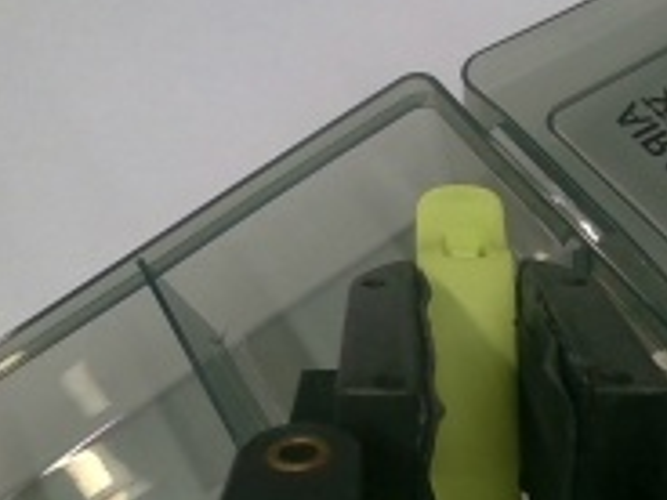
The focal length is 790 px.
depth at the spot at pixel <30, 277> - 21 centimeters
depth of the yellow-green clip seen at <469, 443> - 9 centimeters
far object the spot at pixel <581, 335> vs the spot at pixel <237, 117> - The spot at pixel <237, 117>
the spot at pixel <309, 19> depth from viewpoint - 23 centimeters
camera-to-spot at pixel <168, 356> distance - 17 centimeters
